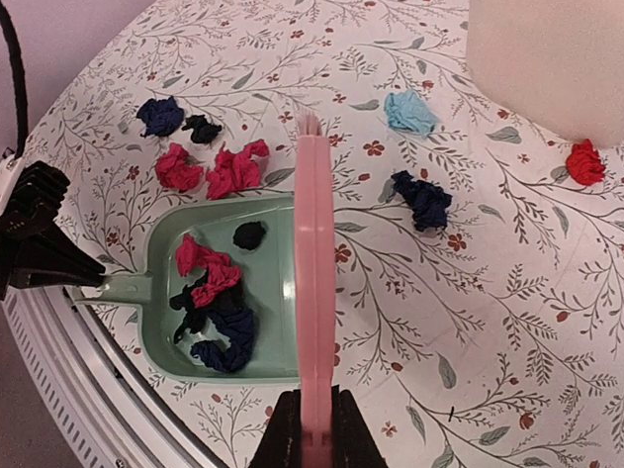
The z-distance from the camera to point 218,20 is 16.2 in.
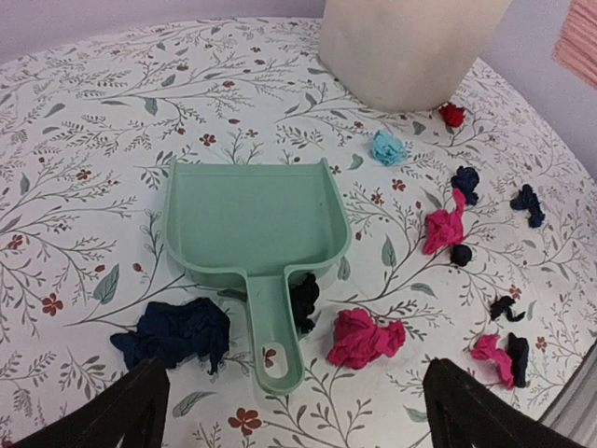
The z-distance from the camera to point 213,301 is 8.5 in.
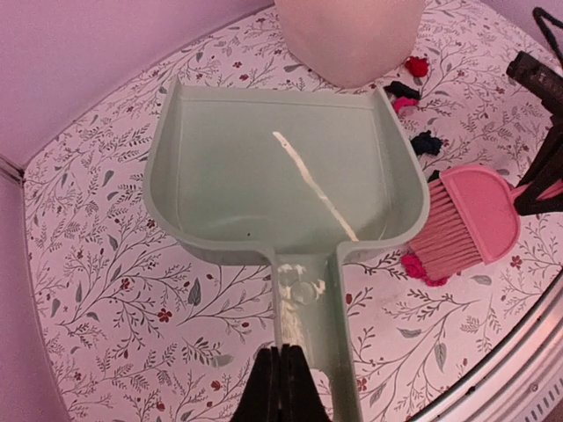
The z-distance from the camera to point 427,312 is 11.3 in.
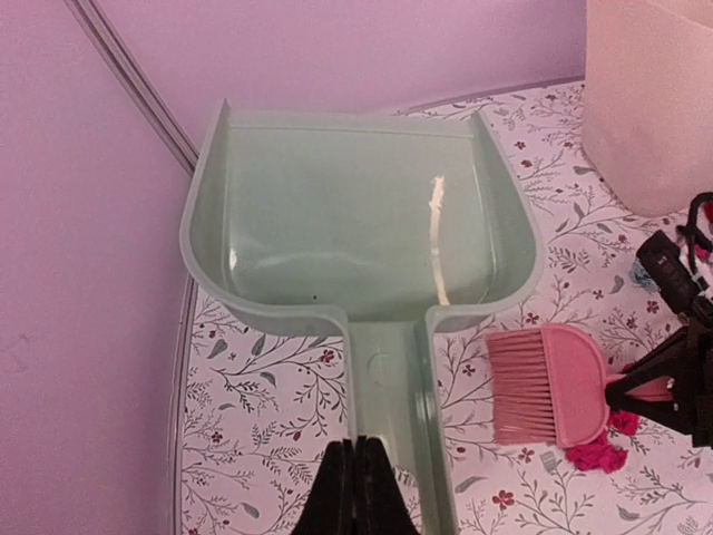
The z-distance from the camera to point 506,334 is 12.5 in.
